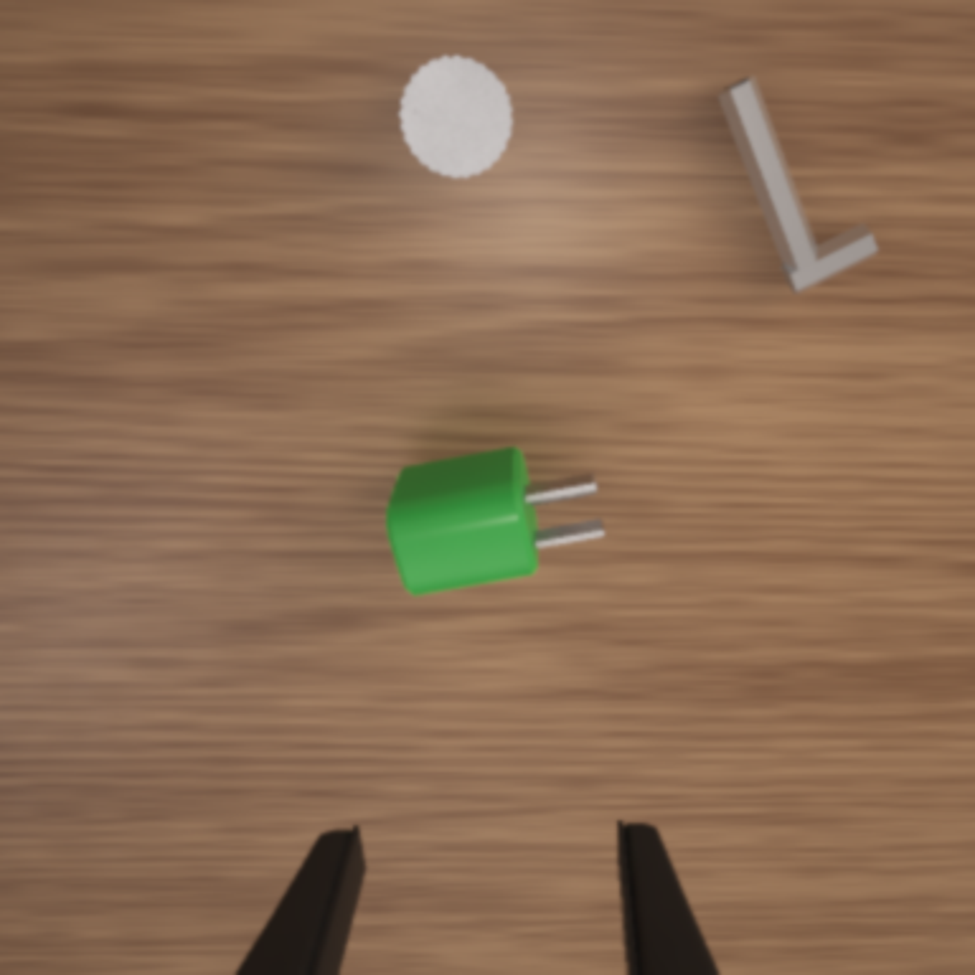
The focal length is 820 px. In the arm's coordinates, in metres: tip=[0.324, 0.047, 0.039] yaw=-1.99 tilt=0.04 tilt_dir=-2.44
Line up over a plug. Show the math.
Plug: pixel (476, 519)
Where the gripper would land: (506, 527)
Offset right in the picture ≈ -0.004 m
Offset up in the picture ≈ 0.020 m
Picture right, in the arm's axes = (cos(yaw), sin(yaw)) = (cos(-1.99), sin(-1.99)) = (-0.407, -0.913)
Picture up, in the arm's axes = (-sin(yaw), cos(yaw)) = (0.913, -0.407)
Move = offset right * picture right + offset up * picture up = -0.004 * (-0.407, -0.913) + 0.020 * (0.913, -0.407) = (0.020, -0.004) m
Goal = tip + move = (0.324, 0.047) + (0.020, -0.004) = (0.344, 0.043) m
Distance to move = sqrt(0.020^2 + (-0.004)^2) = 0.02040 m
Lined up before moving (within 0.02 m)? 0.02040 >= 0.02, so no
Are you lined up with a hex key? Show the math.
Hex key: pixel (783, 196)
Where the gripper would land: (506, 527)
Offset right in the picture ≈ 0.068 m
Offset up in the picture ≈ 0.084 m
Picture right, in the arm's axes = (cos(yaw), sin(yaw)) = (cos(-1.99), sin(-1.99)) = (-0.407, -0.913)
Picture up, in the arm's axes = (-sin(yaw), cos(yaw)) = (0.913, -0.407)
Move = offset right * picture right + offset up * picture up = 0.068 * (-0.407, -0.913) + 0.084 * (0.913, -0.407) = (0.049, -0.096) m
Goal = tip + move = (0.324, 0.047) + (0.049, -0.096) = (0.373, -0.049) m
Distance to move = sqrt(0.049^2 + (-0.096)^2) = 0.108 m
Lined up (within 0.02 m)? 0.108 >= 0.02, so no
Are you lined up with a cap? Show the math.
Cap: pixel (455, 115)
Where the gripper would land: (506, 527)
Offset right in the picture ≈ -0.003 m
Offset up in the picture ≈ 0.104 m
Picture right, in the arm's axes = (cos(yaw), sin(yaw)) = (cos(-1.99), sin(-1.99)) = (-0.407, -0.913)
Picture up, in the arm's axes = (-sin(yaw), cos(yaw)) = (0.913, -0.407)
Move = offset right * picture right + offset up * picture up = -0.003 * (-0.407, -0.913) + 0.104 * (0.913, -0.407) = (0.096, -0.040) m
Goal = tip + move = (0.324, 0.047) + (0.096, -0.040) = (0.420, 0.007) m
Distance to move = sqrt(0.096^2 + (-0.040)^2) = 0.104 m
Lined up (within 0.02 m)? 0.104 >= 0.02, so no
